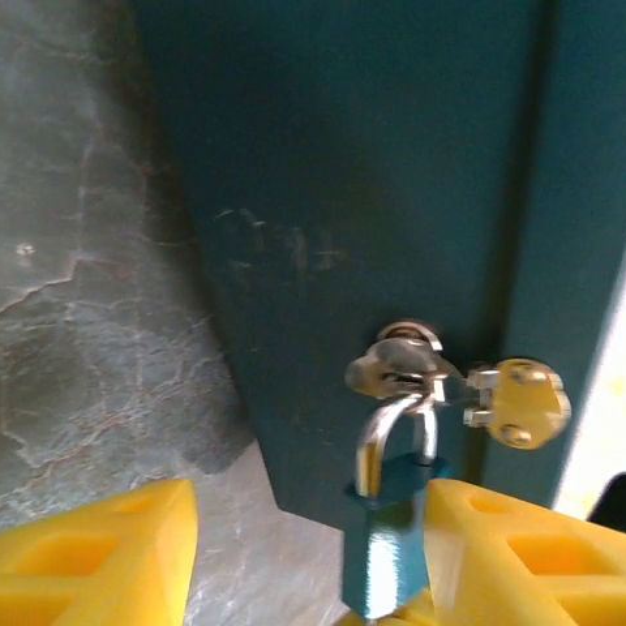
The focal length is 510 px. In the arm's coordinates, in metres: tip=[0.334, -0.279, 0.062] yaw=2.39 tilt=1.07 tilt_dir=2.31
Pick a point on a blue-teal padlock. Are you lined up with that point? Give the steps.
Blue-teal padlock: at (387, 554)
Where the gripper would land, going straight down: (309, 504)
Gap right in the image ≈ 0.004 m
Gap up in the image ≈ -0.010 m
Image right, in the arm's axes = (cos(yaw), sin(yaw)) = (cos(2.39), sin(2.39)) = (-0.731, 0.683)
Image up, in the arm's axes = (-sin(yaw), cos(yaw)) = (-0.683, -0.731)
Move = gap right * image right + gap up * image up = 0.004 * (-0.731, 0.683) + (-0.010) * (-0.683, -0.731) = (0.004, 0.010) m
Goal = tip + move = (0.334, -0.279) + (0.004, 0.010) = (0.338, -0.269) m
Length of the move = sqrt(0.004^2 + 0.010^2) = 0.011 m
Lined up (within 0.02 m)? 0.011 < 0.02, so yes
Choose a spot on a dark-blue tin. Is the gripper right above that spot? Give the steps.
Dark-blue tin: at (387, 170)
Where the gripper would land, going straight down: (309, 504)
Gap right in the image ≈ 0.024 m
Gap up in the image ≈ 0.055 m
Image right, in the arm's axes = (cos(yaw), sin(yaw)) = (cos(2.39), sin(2.39)) = (-0.731, 0.683)
Image up, in the arm's axes = (-sin(yaw), cos(yaw)) = (-0.683, -0.731)
Move = gap right * image right + gap up * image up = 0.024 * (-0.731, 0.683) + 0.055 * (-0.683, -0.731) = (-0.055, -0.024) m
Goal = tip + move = (0.334, -0.279) + (-0.055, -0.024) = (0.279, -0.303) m
Length of the move = sqrt((-0.055)^2 + (-0.024)^2) = 0.060 m
Lined up (within 0.02 m)? 0.060 >= 0.02, so no
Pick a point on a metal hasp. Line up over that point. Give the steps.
Metal hasp: at (403, 363)
Where the gripper would land, going straight down: (309, 504)
Gap right in the image ≈ 0.022 m
Gap up in the image ≈ 0.020 m
Image right, in the arm's axes = (cos(yaw), sin(yaw)) = (cos(2.39), sin(2.39)) = (-0.731, 0.683)
Image up, in the arm's axes = (-sin(yaw), cos(yaw)) = (-0.683, -0.731)
Move = gap right * image right + gap up * image up = 0.022 * (-0.731, 0.683) + 0.020 * (-0.683, -0.731) = (-0.030, 0.000) m
Goal = tip + move = (0.334, -0.279) + (-0.030, 0.000) = (0.304, -0.279) m
Length of the move = sqrt((-0.030)^2 + 0.000^2) = 0.030 m
Lined up before the move (within 0.02 m)? 0.030 >= 0.02, so no
